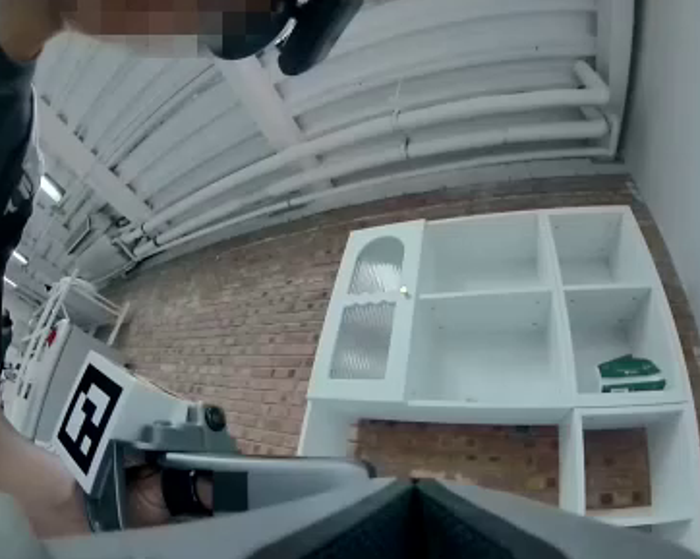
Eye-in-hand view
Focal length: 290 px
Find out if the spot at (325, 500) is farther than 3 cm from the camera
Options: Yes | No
Yes
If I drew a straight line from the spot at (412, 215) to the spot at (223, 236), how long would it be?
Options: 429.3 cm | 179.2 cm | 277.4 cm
179.2 cm
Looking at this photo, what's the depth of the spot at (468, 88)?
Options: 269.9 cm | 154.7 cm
154.7 cm
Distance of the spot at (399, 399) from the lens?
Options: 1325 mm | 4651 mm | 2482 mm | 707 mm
707 mm
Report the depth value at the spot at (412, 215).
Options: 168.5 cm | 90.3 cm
168.5 cm
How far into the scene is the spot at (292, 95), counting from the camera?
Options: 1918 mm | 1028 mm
1918 mm
